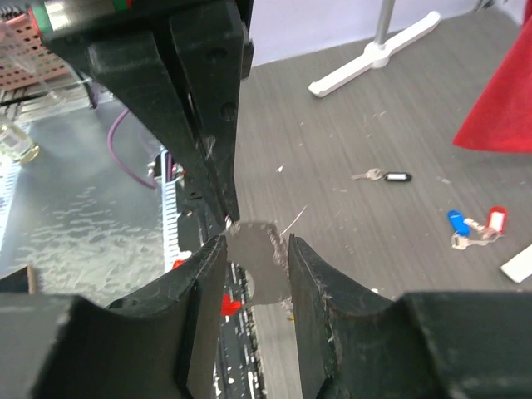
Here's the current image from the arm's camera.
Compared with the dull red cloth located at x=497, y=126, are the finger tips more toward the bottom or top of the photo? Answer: Bottom
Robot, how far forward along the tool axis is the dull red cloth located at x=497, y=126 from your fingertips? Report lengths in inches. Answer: 10.2 in
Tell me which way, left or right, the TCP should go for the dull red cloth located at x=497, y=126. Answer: Right
